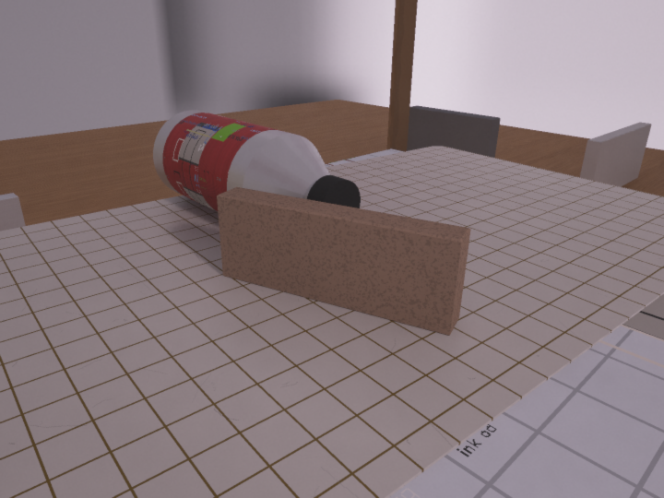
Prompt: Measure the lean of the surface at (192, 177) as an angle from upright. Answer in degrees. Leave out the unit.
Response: 2

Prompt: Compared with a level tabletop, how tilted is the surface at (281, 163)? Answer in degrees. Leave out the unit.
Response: 45

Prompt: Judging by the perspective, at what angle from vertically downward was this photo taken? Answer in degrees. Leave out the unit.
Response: 66

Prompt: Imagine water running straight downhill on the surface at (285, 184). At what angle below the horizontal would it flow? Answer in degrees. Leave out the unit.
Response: 66

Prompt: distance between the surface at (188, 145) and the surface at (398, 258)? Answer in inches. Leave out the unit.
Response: 7.3

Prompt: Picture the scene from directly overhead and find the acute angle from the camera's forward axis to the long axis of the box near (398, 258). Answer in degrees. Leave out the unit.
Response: 64

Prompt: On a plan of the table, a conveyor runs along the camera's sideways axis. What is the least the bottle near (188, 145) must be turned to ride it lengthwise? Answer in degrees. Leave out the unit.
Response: 47

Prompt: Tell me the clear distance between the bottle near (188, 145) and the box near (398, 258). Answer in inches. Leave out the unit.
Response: 0.8

